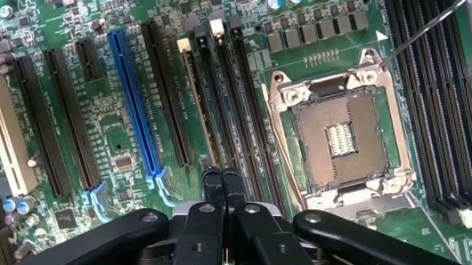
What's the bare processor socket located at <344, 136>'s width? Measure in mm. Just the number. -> 78
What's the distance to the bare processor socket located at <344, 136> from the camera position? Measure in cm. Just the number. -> 22
